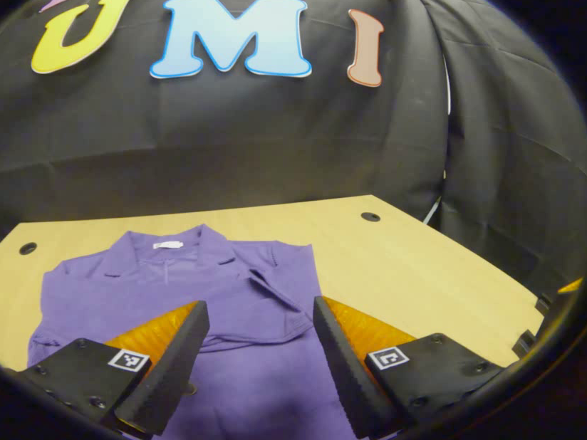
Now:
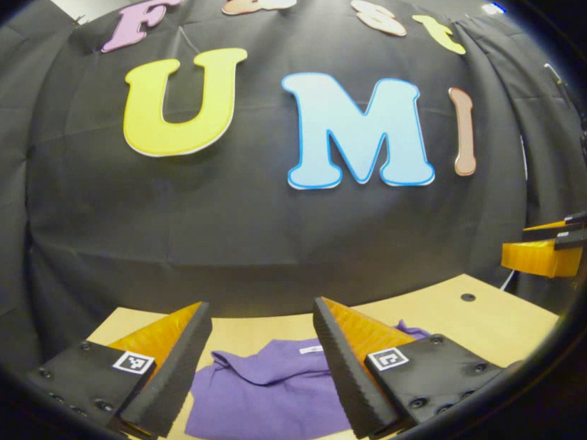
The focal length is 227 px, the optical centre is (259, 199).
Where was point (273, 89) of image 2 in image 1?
[157, 10]
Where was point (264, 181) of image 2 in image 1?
[134, 79]
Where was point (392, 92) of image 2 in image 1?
[275, 4]
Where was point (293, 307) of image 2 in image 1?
[159, 199]
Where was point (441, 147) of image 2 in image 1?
[327, 51]
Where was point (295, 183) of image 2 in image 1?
[156, 73]
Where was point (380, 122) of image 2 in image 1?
[253, 25]
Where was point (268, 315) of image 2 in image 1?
[138, 213]
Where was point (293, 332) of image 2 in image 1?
[155, 228]
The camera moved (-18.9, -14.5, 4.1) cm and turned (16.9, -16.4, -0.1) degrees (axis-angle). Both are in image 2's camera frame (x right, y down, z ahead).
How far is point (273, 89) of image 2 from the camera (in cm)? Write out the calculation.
Match in image 1: (157, 10)
Lens distortion: too large to triangulate
Depth ≈ 53.3 cm
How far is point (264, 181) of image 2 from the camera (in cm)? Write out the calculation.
Match in image 1: (134, 79)
Lens distortion: too large to triangulate
Depth ≈ 53.1 cm
